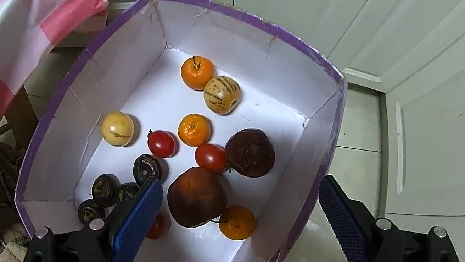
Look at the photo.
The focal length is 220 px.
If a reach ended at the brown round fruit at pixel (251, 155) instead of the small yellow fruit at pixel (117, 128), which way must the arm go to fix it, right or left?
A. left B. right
A. left
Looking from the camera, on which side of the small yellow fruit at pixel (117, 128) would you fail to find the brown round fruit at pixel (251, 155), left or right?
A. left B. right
A. left
